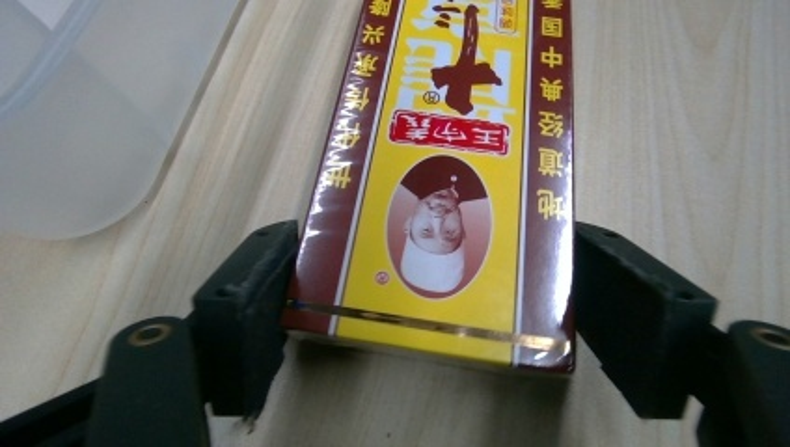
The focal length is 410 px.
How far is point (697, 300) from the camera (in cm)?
6.2
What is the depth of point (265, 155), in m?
0.123
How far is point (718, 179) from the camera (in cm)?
12.1
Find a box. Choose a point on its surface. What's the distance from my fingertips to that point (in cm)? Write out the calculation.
Where the fingertips would meet: at (429, 250), depth ~ 11.4 cm
Box: at (435, 263), depth ~ 7.7 cm
Forward = object depth - fingertip depth = 7.7 - 11.4 = -3.7 cm
Right of the fingertips ~ -0.2 cm
Down from the fingertips ~ 0.0 cm
Distance = sqrt(forward**2 + right**2 + down**2) = sqrt((-3.7)**2 + (-0.2)**2 + 0.0**2) = 3.7 cm
